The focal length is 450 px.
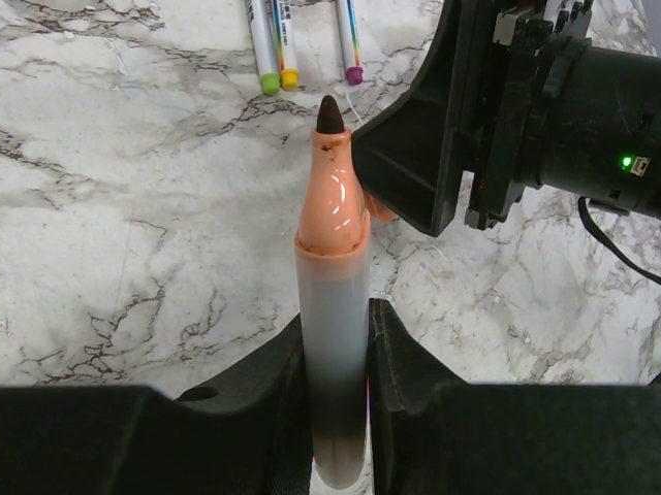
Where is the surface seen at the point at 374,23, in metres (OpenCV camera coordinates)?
(0.030, -0.153, 0.305)

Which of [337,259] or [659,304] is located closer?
[337,259]

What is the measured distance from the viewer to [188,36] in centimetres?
23.3

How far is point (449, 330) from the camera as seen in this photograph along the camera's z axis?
0.292 metres

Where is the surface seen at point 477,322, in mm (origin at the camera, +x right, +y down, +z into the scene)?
(104, 53, 307)

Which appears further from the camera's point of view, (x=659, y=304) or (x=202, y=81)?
(x=659, y=304)

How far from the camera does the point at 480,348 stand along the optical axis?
0.998ft

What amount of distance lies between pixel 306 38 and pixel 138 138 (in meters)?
0.121

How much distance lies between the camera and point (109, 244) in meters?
0.198

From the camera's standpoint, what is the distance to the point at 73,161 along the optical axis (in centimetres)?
19.7

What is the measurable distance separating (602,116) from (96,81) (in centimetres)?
20.9

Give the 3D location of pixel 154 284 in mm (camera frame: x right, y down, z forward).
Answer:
(-77, 16, 204)

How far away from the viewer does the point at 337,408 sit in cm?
10.2

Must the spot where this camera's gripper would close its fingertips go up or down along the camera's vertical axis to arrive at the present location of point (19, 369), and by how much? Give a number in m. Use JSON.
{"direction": "down", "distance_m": 0.025}

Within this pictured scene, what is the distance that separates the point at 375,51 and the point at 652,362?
0.417 m

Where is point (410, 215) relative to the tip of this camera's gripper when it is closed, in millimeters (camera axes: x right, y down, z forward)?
(33, -36, 62)

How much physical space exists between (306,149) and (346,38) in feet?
0.266

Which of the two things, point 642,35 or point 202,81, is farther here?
point 642,35

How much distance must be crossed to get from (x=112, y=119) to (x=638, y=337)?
19.31 inches

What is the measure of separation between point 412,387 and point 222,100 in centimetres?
20.2

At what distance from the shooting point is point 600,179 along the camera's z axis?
16.0cm

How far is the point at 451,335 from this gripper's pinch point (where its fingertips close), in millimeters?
166

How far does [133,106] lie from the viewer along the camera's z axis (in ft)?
0.699

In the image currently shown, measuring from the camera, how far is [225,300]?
0.718ft

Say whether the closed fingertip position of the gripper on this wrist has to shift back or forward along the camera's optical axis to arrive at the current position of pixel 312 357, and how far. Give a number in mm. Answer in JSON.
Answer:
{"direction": "back", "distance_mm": 53}

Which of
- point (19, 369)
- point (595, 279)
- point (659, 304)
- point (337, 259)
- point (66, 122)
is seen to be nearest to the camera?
point (337, 259)

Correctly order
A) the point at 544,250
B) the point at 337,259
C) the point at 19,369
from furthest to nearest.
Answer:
the point at 544,250 > the point at 19,369 > the point at 337,259
